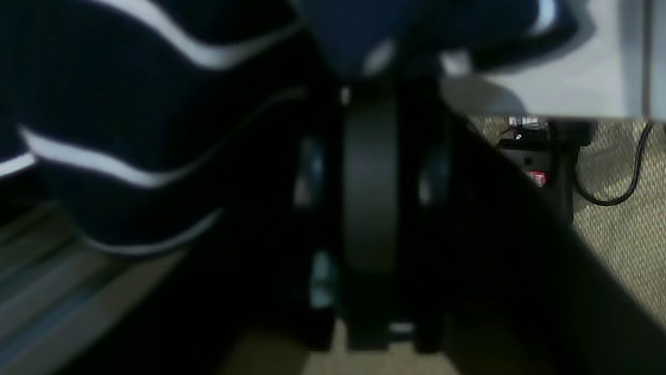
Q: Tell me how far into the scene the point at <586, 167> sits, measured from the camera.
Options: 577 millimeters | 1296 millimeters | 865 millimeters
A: 865 millimeters
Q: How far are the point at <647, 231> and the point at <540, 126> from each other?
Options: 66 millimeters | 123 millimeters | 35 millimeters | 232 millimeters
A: 232 millimeters
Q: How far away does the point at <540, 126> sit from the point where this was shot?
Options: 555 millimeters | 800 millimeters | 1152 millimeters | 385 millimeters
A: 800 millimeters
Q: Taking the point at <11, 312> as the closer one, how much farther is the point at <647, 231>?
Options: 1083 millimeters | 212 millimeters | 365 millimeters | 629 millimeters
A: 629 millimeters
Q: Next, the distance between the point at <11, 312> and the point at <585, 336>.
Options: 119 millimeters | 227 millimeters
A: 227 millimeters
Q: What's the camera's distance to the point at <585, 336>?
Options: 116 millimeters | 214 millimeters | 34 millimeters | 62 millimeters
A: 62 millimeters
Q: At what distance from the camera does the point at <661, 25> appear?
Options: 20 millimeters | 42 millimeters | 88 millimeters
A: 88 millimeters
